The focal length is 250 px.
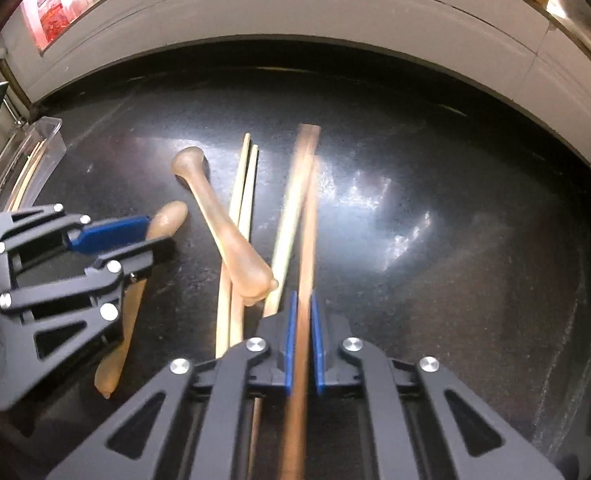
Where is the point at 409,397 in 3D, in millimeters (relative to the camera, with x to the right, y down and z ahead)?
(38, 53, 64)

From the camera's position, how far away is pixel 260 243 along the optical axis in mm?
142

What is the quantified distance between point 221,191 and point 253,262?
0.063 metres

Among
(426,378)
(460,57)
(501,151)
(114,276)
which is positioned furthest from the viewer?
(501,151)

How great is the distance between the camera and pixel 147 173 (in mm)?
172

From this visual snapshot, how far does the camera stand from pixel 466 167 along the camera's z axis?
0.161 metres

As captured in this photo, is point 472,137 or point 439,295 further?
point 472,137

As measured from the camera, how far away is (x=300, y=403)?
0.344 ft

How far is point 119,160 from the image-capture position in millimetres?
183

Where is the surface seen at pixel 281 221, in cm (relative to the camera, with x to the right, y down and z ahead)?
(-0.8, -1.1, 14.7)

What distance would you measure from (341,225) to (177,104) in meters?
0.215

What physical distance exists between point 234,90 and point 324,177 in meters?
0.145

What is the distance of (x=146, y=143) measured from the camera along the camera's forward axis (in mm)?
188

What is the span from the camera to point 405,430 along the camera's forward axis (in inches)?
1.66

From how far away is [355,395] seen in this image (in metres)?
0.068

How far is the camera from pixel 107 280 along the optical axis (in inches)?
3.52

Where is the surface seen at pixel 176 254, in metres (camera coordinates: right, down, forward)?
(-0.075, 0.009, 0.142)

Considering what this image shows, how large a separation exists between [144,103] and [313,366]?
0.318m

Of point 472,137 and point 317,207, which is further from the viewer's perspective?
point 472,137

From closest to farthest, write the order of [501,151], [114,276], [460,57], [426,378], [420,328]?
1. [426,378]
2. [114,276]
3. [420,328]
4. [460,57]
5. [501,151]

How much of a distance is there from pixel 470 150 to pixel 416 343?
0.567 feet
